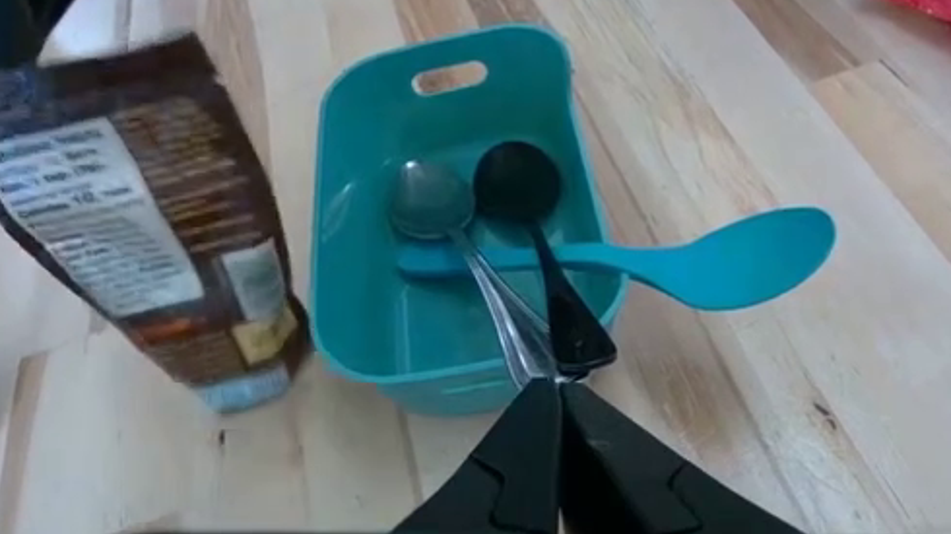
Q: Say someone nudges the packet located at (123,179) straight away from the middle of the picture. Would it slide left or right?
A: left
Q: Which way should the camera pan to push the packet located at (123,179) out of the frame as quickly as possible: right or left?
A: right
